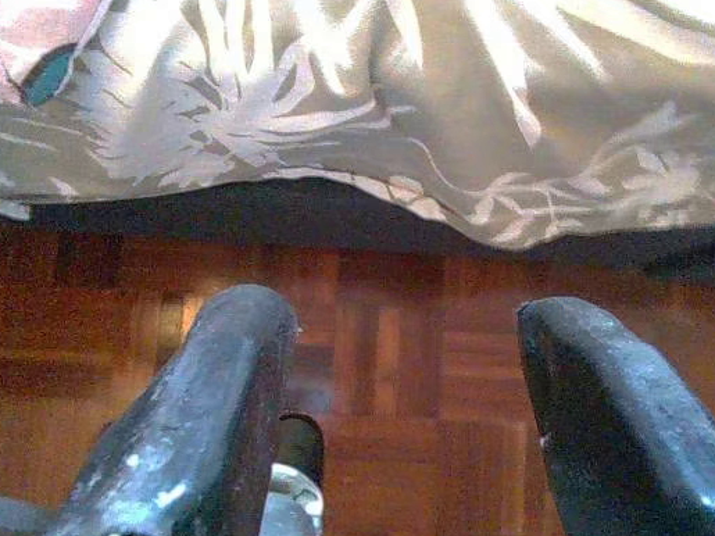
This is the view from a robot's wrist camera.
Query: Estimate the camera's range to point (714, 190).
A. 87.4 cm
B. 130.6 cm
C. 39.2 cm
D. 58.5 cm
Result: C
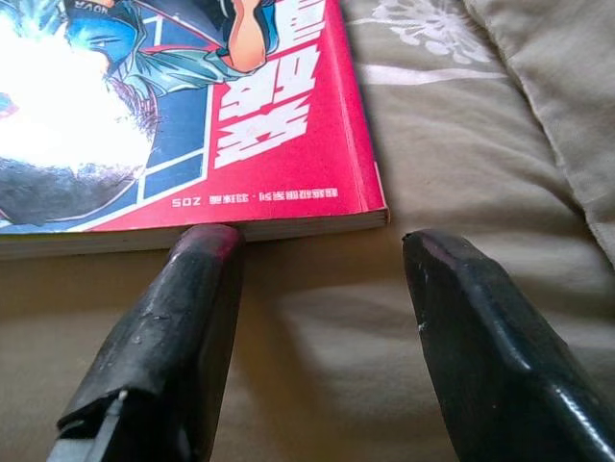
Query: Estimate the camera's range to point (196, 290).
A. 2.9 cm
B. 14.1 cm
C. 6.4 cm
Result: C
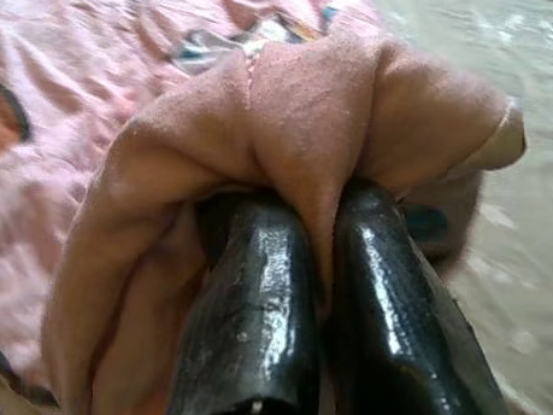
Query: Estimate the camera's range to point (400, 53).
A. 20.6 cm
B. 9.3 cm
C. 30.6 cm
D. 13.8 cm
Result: B
